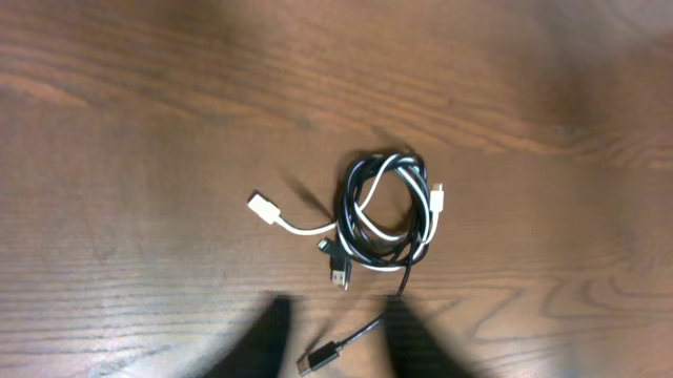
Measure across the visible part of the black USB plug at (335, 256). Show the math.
True span ≈ 5.0 cm
Edges: (328, 239), (347, 286)
Span in pixels = √((347 - 328)² + (286 - 239)²) = 51 px
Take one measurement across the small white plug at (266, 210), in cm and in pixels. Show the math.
True span ≈ 2.9 cm
Edges: (252, 197), (276, 219)
Span in pixels = √((276 - 252)² + (219 - 197)²) = 33 px
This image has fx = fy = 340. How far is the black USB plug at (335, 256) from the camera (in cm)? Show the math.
Depth = focal length × true span / span in pixels = 340 × 5.0 / 51 = 33.3 cm
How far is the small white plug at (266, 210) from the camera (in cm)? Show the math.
Depth = focal length × true span / span in pixels = 340 × 2.9 / 33 = 29.9 cm
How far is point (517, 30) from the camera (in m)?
0.46
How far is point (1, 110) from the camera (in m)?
0.23
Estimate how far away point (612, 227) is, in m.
0.55
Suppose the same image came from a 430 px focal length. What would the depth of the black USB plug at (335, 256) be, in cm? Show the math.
Depth = focal length × true span / span in pixels = 430 × 5.0 / 51 = 42.2 cm
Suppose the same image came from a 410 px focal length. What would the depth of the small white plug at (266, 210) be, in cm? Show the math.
Depth = focal length × true span / span in pixels = 410 × 2.9 / 33 = 36.0 cm
